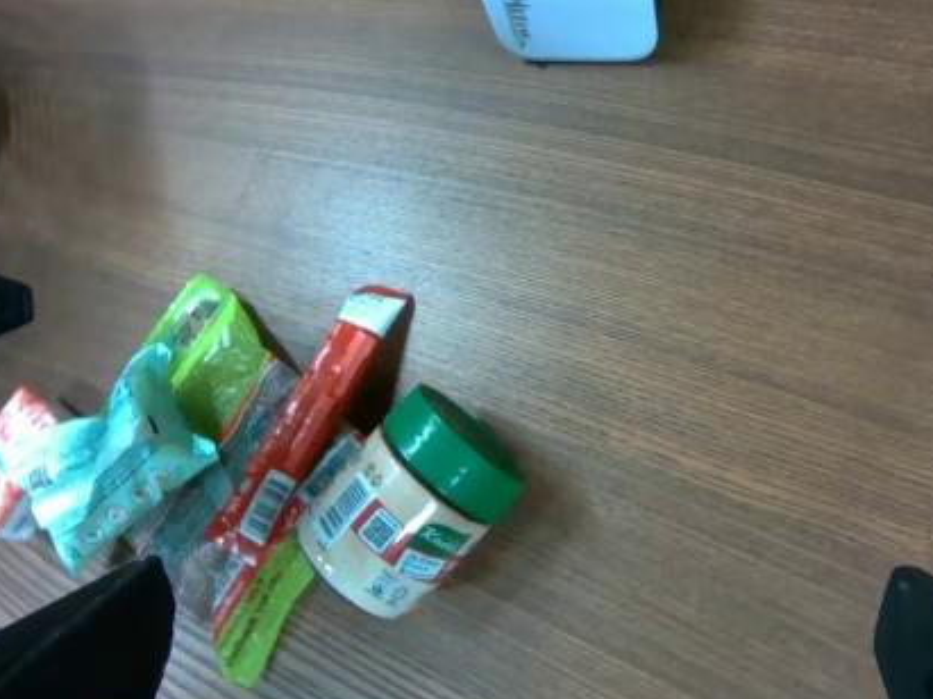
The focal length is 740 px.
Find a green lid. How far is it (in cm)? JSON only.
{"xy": [457, 457], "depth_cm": 29.7}
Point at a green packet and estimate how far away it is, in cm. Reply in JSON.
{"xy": [205, 330], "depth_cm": 41.8}
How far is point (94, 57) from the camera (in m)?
0.534
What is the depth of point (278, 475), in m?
0.346
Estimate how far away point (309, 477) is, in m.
0.354
